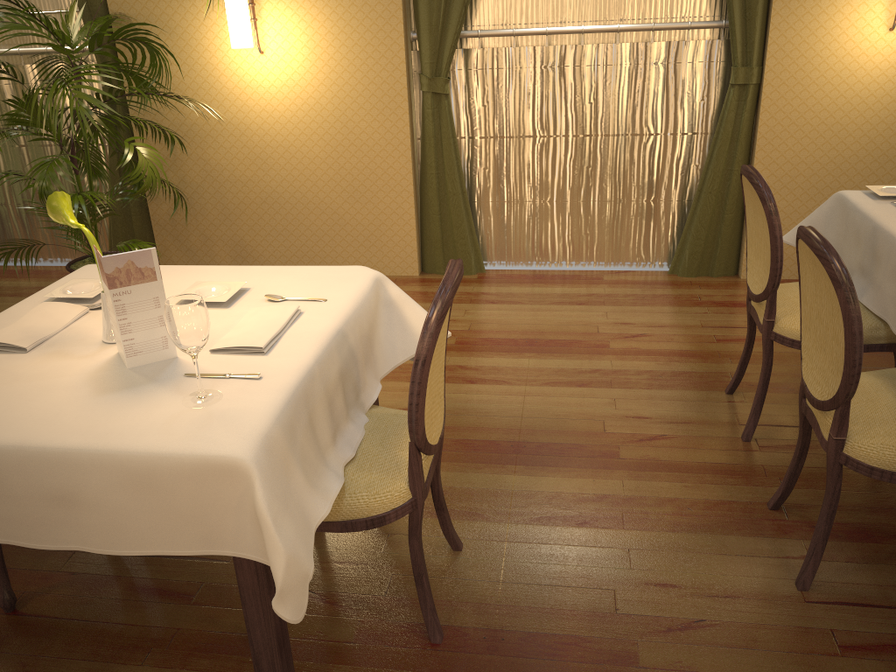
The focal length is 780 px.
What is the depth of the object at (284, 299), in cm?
218.1
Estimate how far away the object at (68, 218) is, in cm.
193.5
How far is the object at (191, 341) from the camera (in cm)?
161.4
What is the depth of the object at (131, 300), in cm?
179.8
